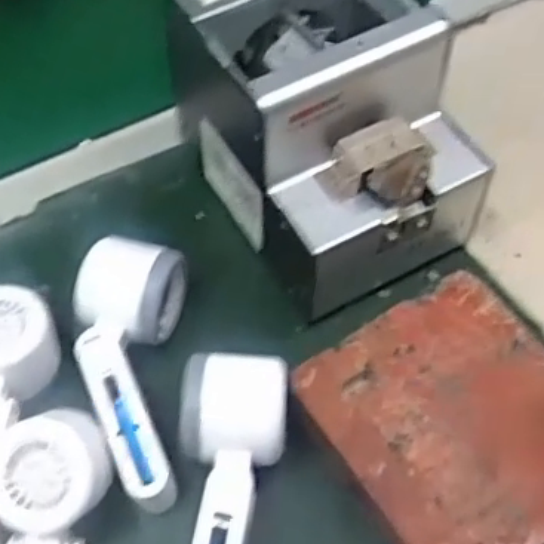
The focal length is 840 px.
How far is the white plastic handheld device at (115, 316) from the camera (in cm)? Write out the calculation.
Opposite edges: (141, 241), (128, 497)
True span ≈ 15.1 cm
Span in the image = √((141 - 128)² + (497 - 241)²) = 256 px
Depth = focal length · true span / span in the image = 840 · 15.1 / 256 = 49.5 cm
